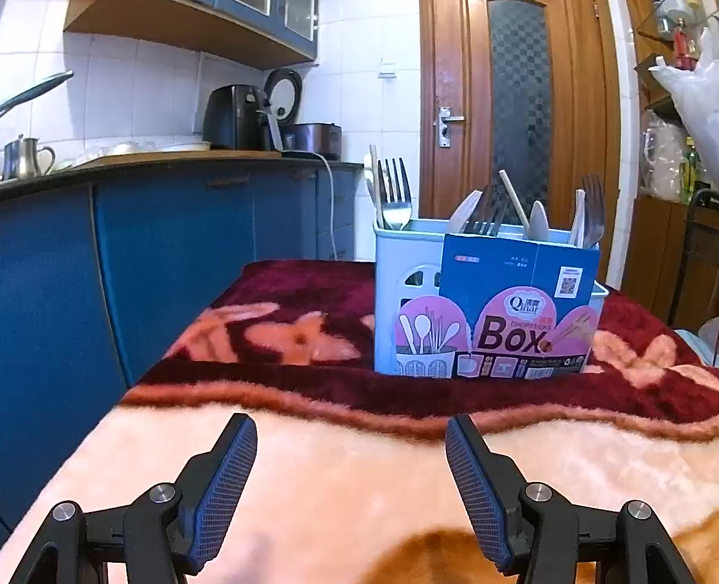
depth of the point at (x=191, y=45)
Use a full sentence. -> The depth of the point at (x=191, y=45) is 1.05 m.
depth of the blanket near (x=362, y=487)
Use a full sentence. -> The depth of the blanket near (x=362, y=487) is 0.16 m.
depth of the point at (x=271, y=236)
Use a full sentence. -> The depth of the point at (x=271, y=236) is 1.03 m.
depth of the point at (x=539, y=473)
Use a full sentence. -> The depth of the point at (x=539, y=473) is 0.16 m.
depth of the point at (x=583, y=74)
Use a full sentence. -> The depth of the point at (x=583, y=74) is 1.10 m.
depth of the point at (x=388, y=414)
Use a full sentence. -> The depth of the point at (x=388, y=414) is 0.21 m.
